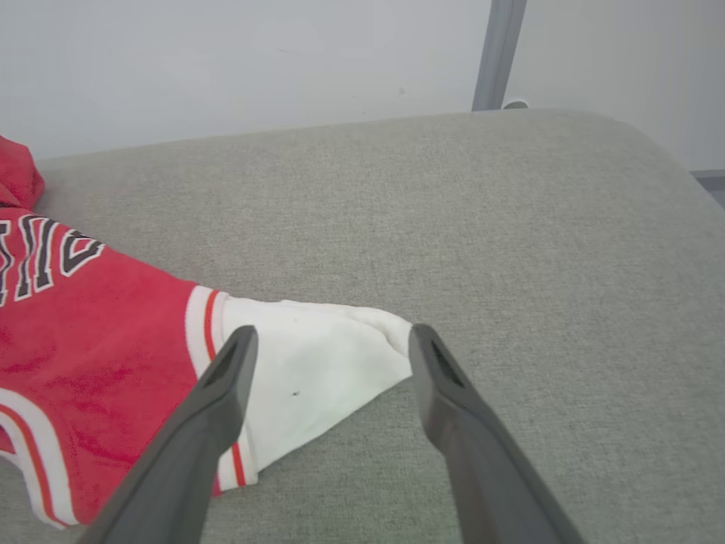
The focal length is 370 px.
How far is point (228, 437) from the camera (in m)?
0.084
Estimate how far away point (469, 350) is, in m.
0.201
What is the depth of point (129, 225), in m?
0.283
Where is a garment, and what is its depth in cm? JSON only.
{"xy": [31, 346], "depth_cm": 19.8}
